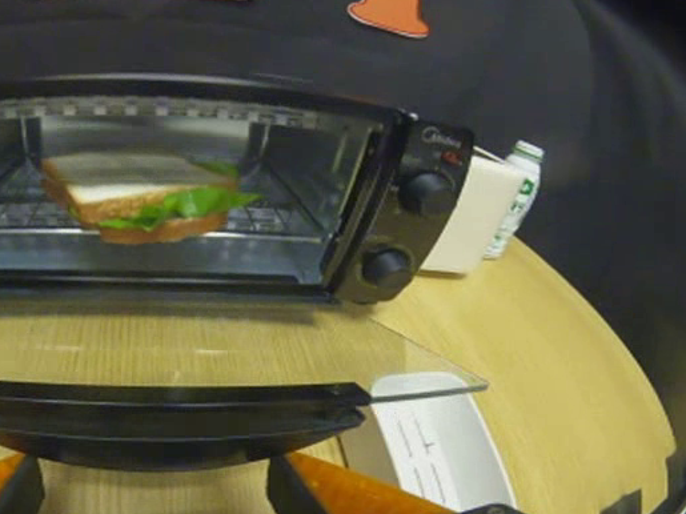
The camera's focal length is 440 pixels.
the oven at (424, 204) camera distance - 11 inches
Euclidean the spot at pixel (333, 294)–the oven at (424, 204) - 4 inches
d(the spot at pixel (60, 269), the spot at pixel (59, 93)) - 6 inches
